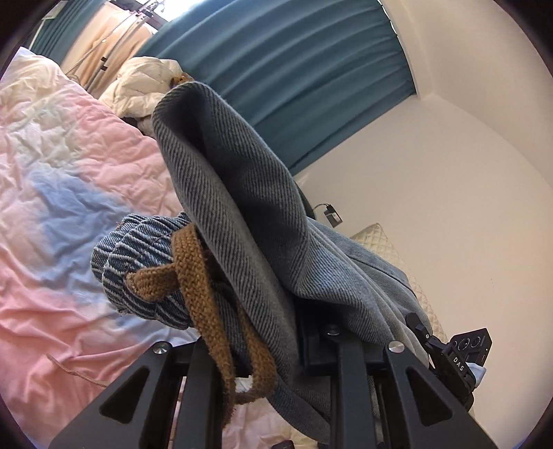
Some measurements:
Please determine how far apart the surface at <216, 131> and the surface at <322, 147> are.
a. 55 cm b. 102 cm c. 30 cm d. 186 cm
d
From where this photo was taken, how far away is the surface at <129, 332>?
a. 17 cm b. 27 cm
b
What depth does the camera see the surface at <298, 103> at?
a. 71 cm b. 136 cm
b
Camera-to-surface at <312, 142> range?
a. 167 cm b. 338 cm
a
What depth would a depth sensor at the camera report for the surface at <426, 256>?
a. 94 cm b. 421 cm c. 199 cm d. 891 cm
a
